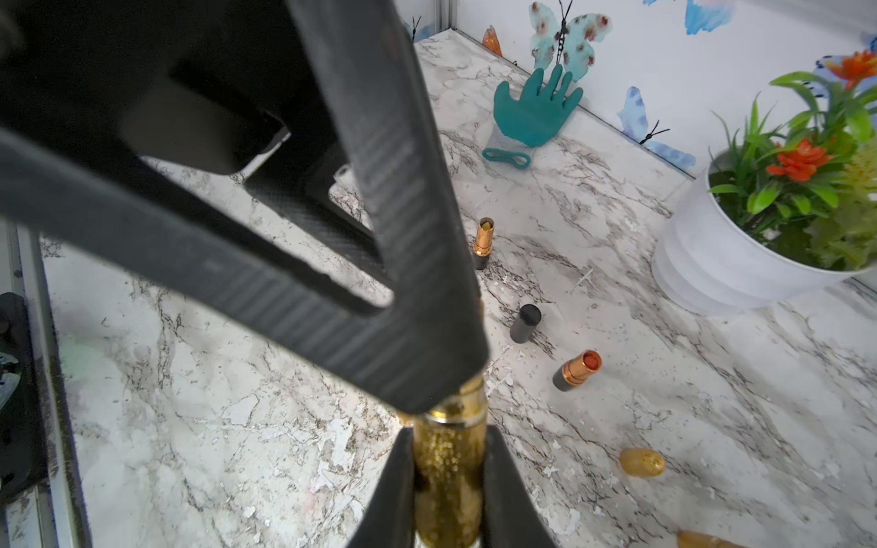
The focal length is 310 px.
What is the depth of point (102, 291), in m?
0.327
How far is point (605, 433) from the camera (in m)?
0.268
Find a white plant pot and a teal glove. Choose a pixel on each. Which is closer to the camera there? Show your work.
White plant pot: pixel (717, 272), depth ≈ 26.2 cm
Teal glove: pixel (531, 118), depth ≈ 45.7 cm
Depths: 26.2 < 45.7
Closer: white plant pot
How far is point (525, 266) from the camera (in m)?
0.349
